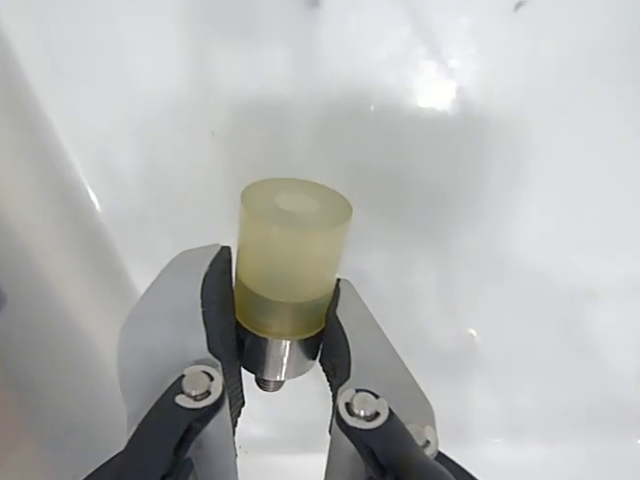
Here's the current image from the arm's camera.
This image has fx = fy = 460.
How wide is the pale yellow cylinder located at (292,222), so I know how far to open the claw?
1: 0.7 cm
2: 4.5 cm
3: 1.3 cm
4: 2.5 cm
Answer:
4
Longest visible extent of the pale yellow cylinder located at (292,222)?
1: 7.1 cm
2: 3.9 cm
3: 2.1 cm
4: 1.1 cm
Answer:
2
What's the camera's distance to the pale yellow cylinder located at (292,222)?
1: 5.1 cm
2: 20.2 cm
3: 40.4 cm
4: 10.1 cm
Answer:
4
